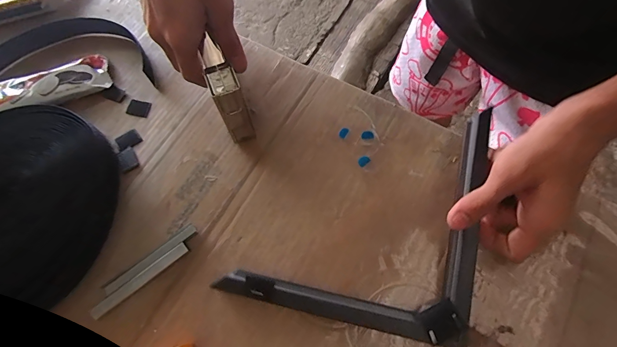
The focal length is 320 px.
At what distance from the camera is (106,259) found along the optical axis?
0.945ft

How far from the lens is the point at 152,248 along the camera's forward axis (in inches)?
11.50

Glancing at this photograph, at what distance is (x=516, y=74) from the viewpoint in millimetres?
398

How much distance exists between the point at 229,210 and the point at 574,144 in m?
0.28

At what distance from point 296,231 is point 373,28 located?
1291mm

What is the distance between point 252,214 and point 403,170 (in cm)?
15.0

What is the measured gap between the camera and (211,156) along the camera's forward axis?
325mm

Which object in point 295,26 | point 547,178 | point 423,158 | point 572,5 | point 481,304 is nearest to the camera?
point 547,178

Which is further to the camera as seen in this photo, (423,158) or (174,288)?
(423,158)

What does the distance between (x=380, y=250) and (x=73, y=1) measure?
0.48m

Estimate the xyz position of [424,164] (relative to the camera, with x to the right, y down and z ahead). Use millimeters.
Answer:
(112, -9, 314)

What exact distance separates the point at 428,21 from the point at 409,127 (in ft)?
0.82

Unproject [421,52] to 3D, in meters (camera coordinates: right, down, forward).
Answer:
(0.180, -0.192, 0.517)

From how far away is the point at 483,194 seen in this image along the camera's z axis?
9.57 inches

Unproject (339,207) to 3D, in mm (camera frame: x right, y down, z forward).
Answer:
(29, 32, 302)

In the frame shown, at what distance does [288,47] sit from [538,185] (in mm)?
1325

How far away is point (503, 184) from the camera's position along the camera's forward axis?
0.771ft

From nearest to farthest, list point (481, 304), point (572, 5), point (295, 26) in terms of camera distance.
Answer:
point (481, 304), point (572, 5), point (295, 26)

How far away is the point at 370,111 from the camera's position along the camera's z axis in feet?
1.11

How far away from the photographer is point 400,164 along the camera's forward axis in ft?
1.03

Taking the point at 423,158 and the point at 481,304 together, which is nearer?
the point at 481,304

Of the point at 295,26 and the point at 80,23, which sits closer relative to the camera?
the point at 80,23

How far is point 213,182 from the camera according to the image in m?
0.32
